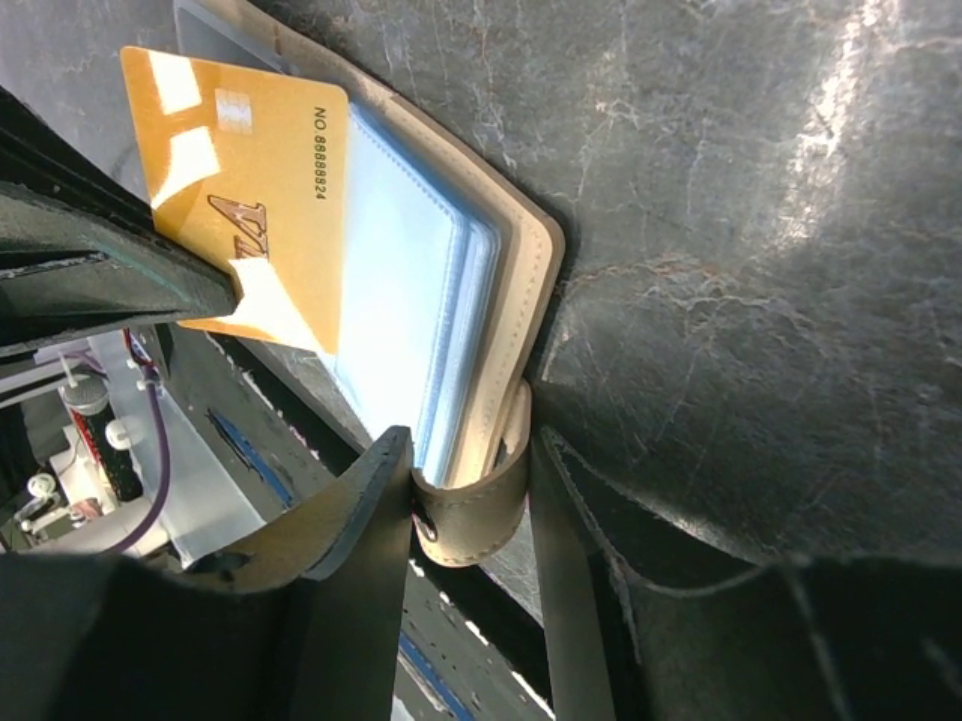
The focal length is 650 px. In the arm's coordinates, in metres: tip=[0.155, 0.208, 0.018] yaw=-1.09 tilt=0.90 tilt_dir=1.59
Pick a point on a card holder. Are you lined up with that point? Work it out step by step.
Card holder: pixel (474, 509)
Spot straight below the gripper: (493, 426)
Offset right in the picture ≈ 0.013 m (as if seen from straight overhead; perspective puts the point's pixel left of the landing spot)
Offset up in the picture ≈ -0.008 m
Picture right, in the arm's axes = (cos(yaw), sin(yaw)) = (cos(-1.09), sin(-1.09)) = (0.462, -0.887)
Picture up, in the arm's axes = (-sin(yaw), cos(yaw)) = (0.887, 0.462)
Move = offset right × picture right + offset up × picture up = 0.013 × (0.462, -0.887) + (-0.008) × (0.887, 0.462) = (-0.001, -0.015) m
New position = tip + move = (0.155, 0.208) + (-0.001, -0.015) = (0.154, 0.193) m
Distance to move = √((-0.001)² + (-0.015)²) = 0.015 m
Lined up (within 0.02 m)? 0.015 < 0.02, so yes
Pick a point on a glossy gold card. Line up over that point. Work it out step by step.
Glossy gold card: pixel (239, 128)
Spot straight below the gripper: (493, 426)
Offset right in the picture ≈ -0.070 m
Offset up in the picture ≈ 0.060 m
Picture right, in the arm's axes = (cos(yaw), sin(yaw)) = (cos(-1.09), sin(-1.09)) = (0.462, -0.887)
Picture up, in the arm's axes = (-sin(yaw), cos(yaw)) = (0.887, 0.462)
Move = offset right × picture right + offset up × picture up = -0.070 × (0.462, -0.887) + 0.060 × (0.887, 0.462) = (0.021, 0.090) m
New position = tip + move = (0.155, 0.208) + (0.021, 0.090) = (0.176, 0.298) m
Distance to move = √(0.021² + 0.090²) = 0.092 m
Lined up already (within 0.02 m)? 0.092 ≥ 0.02, so no
